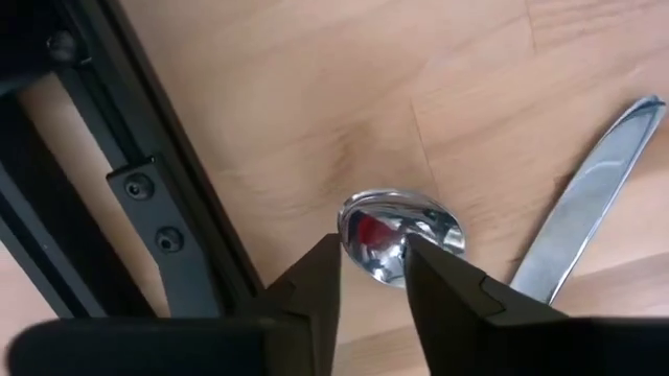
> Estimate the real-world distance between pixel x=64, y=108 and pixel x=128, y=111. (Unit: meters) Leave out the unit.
0.040
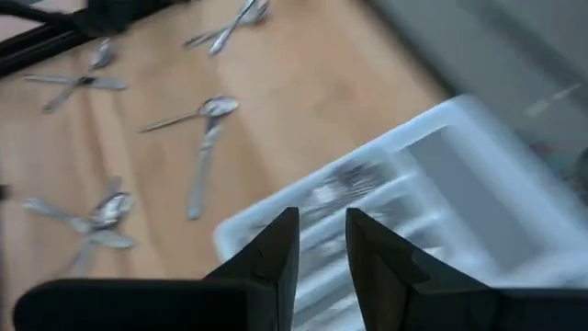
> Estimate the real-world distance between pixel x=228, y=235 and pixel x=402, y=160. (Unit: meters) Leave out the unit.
0.251
